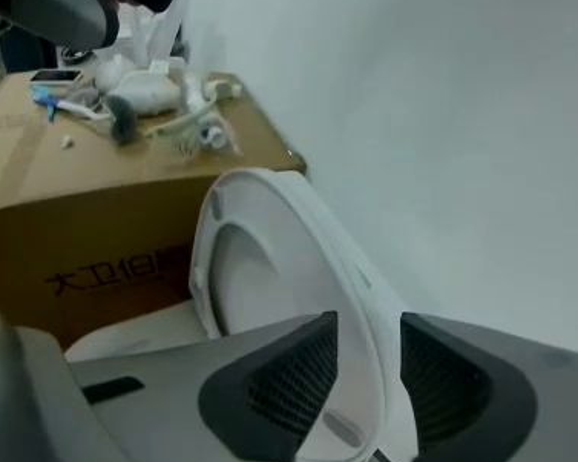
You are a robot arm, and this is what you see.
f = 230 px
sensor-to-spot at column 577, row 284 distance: 13 cm.
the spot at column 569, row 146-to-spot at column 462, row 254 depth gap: 15 cm.
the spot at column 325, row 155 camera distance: 48 cm.
